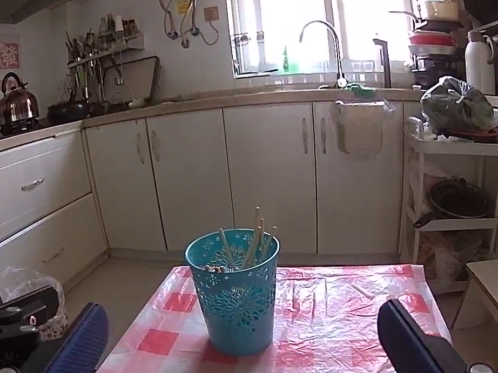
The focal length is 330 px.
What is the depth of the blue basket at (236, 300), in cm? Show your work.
Actual size ≈ 10.6 cm
Edges: (196, 291), (274, 297)
Size in the image = √((274 - 196)² + (297 - 291)²) = 78 px
Depth = focal length × actual size / size in the image = 330 × 10.6 / 78 = 44.8 cm
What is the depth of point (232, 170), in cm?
143.2
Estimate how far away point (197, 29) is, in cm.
173.7
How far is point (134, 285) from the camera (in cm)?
150.2
